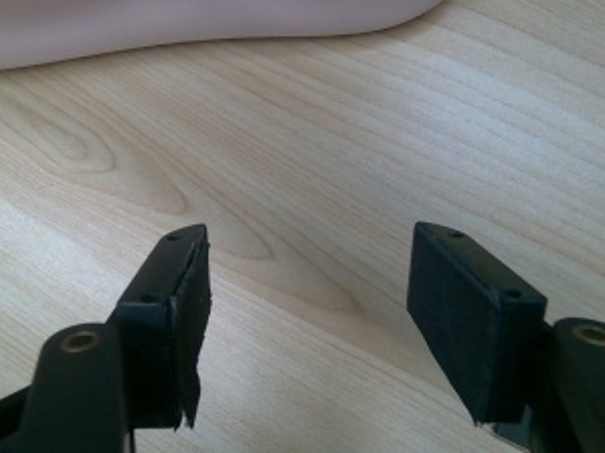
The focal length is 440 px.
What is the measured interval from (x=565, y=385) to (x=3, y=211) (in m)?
0.203

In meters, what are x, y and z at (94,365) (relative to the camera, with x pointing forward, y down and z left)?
(0.061, 0.020, 0.030)

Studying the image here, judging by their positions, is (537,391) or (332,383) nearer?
(537,391)

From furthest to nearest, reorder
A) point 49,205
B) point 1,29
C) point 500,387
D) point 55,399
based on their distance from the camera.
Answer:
point 49,205 > point 1,29 > point 500,387 > point 55,399

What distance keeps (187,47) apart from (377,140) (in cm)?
9.0

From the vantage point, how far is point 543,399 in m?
0.071

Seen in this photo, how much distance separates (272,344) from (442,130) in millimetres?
108

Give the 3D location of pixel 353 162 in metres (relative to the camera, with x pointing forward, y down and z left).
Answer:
(0.178, -0.026, -0.020)

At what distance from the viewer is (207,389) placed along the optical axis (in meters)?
0.170

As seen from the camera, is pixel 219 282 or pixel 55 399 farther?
pixel 219 282

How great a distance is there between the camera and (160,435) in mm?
168

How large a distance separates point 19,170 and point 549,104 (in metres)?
0.220

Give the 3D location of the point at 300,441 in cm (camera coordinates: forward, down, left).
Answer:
(16.7, 8.2, 0.1)

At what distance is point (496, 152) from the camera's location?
17.7 centimetres

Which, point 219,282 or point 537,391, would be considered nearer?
point 537,391

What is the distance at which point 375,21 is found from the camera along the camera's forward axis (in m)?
0.171

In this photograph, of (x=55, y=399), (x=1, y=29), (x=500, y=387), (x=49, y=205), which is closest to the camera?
(x=55, y=399)

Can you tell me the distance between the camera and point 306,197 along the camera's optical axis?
17.7cm

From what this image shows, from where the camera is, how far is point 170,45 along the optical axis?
18.5cm

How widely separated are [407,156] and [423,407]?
3.79 inches

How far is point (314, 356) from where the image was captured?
0.559 ft

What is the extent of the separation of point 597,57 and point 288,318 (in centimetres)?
16.0

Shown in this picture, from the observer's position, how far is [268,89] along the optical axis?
18.2 cm
